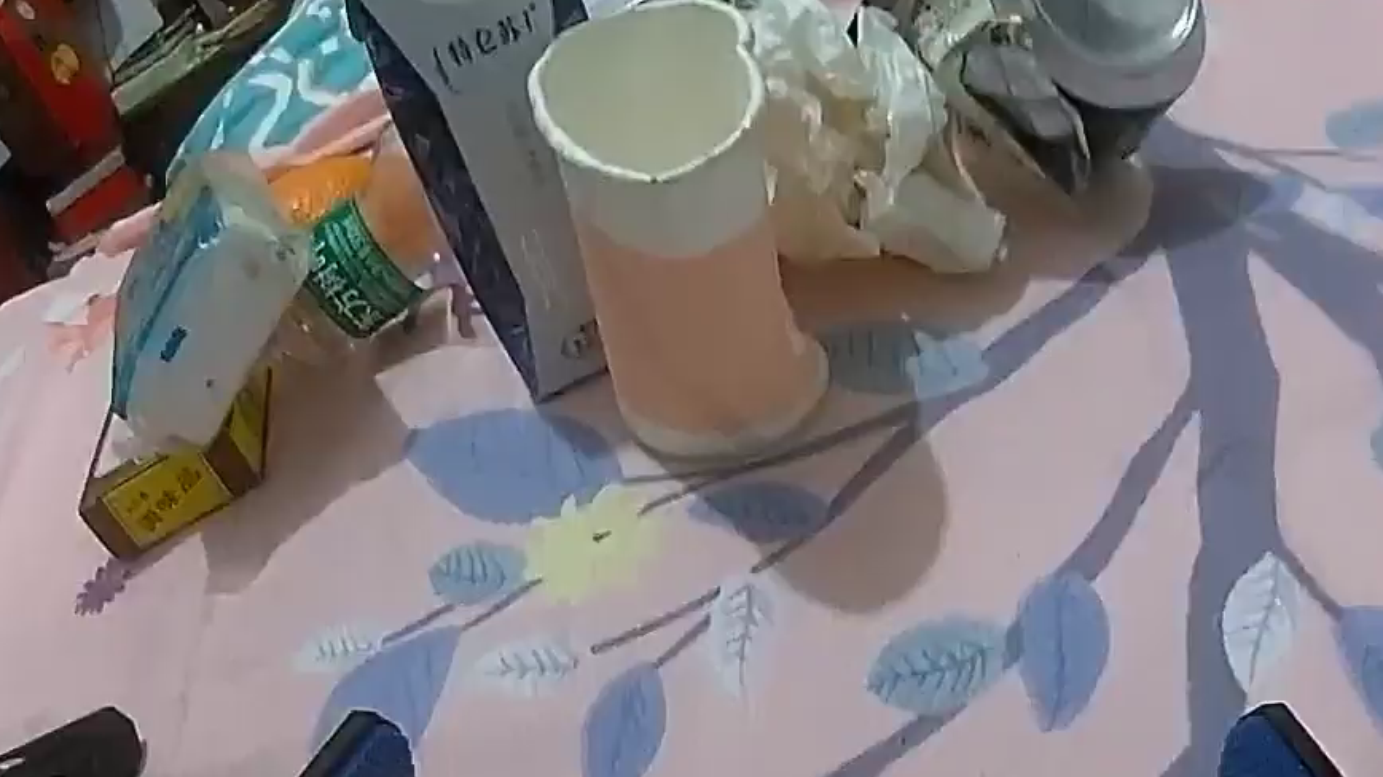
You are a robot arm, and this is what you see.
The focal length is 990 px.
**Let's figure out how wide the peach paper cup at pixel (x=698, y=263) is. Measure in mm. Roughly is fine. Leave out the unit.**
38

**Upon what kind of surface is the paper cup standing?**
The paper cup is standing on a pink fabric printed with branches and leaves.

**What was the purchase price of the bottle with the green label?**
The price of the bottle cannot be determined from the photo.

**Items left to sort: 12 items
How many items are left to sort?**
There are 12 items left to sort.

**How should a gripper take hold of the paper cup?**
It should grasp the sides of the cup gently and keep it upright, as the thin walls could be crushed.

